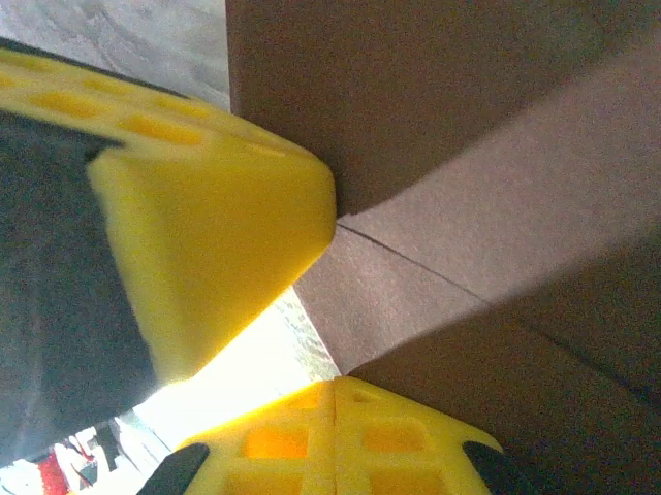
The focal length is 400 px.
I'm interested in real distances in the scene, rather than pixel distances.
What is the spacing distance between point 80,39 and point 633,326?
15.4 centimetres

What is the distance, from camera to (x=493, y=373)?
0.066m

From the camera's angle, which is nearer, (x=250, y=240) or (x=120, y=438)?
(x=250, y=240)

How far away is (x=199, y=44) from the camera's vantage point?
86 millimetres

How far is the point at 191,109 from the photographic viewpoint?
0.074 m

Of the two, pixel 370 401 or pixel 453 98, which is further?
pixel 370 401

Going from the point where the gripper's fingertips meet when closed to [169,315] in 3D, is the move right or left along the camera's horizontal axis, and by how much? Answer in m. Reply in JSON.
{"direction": "left", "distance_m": 0.022}

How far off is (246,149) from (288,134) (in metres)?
0.019

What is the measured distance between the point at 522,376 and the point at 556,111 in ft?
0.129

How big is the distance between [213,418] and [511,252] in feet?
0.450

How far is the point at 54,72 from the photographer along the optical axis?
6.6cm

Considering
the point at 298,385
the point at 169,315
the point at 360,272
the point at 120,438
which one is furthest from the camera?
the point at 120,438

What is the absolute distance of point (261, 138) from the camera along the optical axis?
0.071 m

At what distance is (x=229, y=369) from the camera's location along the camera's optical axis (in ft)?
0.428

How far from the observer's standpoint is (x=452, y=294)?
6.6cm

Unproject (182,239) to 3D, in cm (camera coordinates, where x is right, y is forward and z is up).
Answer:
(-1.8, 5.0, 0.1)

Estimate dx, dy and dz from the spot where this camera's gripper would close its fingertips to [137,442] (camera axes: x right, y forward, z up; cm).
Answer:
(-12.5, 16.3, -9.0)

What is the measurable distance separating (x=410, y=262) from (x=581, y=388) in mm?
31

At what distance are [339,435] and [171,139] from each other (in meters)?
0.054

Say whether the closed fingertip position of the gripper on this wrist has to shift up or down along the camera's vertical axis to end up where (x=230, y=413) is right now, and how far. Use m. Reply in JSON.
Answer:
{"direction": "down", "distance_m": 0.023}

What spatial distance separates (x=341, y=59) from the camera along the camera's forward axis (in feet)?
0.213

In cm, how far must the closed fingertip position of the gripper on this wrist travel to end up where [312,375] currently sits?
1.0

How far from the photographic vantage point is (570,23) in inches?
1.73

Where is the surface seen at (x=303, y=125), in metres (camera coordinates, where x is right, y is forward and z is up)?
(-0.005, 0.075, 0.023)

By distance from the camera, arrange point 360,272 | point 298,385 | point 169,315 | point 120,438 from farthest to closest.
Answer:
1. point 120,438
2. point 298,385
3. point 360,272
4. point 169,315

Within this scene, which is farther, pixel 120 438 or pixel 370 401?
pixel 120 438

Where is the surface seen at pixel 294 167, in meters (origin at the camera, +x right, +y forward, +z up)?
(-0.006, 0.064, 0.013)
